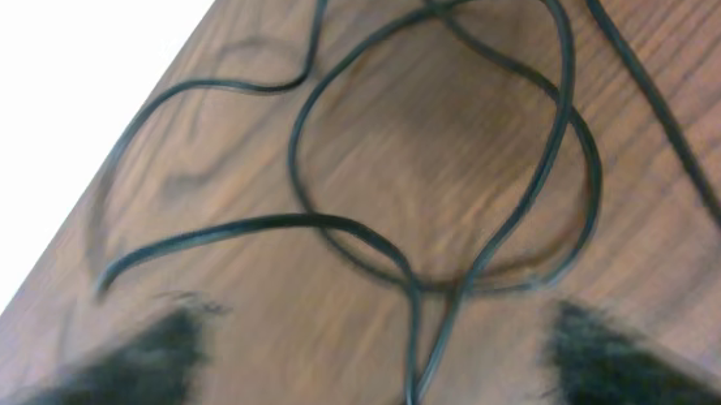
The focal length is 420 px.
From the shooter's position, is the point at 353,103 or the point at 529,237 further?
the point at 353,103

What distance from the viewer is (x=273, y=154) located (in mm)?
258

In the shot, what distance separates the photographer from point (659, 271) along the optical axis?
167 mm

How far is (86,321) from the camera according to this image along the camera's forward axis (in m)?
0.325

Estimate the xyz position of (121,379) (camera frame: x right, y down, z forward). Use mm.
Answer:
(-42, 31, 75)

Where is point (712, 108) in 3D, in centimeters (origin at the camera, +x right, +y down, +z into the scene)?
(13.9, -3.7, 16.3)

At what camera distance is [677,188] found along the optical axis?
0.166 meters

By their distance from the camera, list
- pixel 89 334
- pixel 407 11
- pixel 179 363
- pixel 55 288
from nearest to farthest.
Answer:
pixel 179 363 < pixel 407 11 < pixel 89 334 < pixel 55 288

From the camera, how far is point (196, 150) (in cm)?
28.7

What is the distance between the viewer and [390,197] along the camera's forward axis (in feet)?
0.726

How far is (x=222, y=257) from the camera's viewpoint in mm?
270

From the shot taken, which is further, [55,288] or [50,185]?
[55,288]

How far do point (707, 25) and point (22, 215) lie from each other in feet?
1.400

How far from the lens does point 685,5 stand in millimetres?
169

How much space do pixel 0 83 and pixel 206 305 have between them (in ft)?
0.575

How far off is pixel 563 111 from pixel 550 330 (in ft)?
0.317

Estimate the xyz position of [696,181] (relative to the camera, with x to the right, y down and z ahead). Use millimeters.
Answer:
(133, -8, 164)

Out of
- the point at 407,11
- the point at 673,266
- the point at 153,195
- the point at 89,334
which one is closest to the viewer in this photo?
the point at 673,266

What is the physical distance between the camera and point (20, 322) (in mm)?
364

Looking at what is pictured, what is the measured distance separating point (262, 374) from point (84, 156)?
212mm

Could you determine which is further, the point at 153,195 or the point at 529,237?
the point at 153,195

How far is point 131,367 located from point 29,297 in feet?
1.226

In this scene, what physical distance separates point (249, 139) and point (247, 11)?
88 mm
